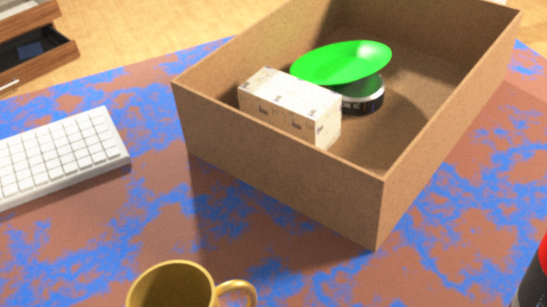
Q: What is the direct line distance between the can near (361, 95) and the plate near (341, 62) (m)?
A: about 0.085 m
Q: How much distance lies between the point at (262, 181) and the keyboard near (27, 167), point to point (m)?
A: about 0.317 m
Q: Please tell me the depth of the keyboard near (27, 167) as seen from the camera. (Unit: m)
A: about 0.710 m
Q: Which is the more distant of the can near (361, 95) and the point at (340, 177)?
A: the can near (361, 95)
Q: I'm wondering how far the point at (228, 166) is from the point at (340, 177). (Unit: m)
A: about 0.191 m
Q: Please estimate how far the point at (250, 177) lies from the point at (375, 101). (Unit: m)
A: about 0.220 m
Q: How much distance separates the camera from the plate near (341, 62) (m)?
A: about 0.803 m
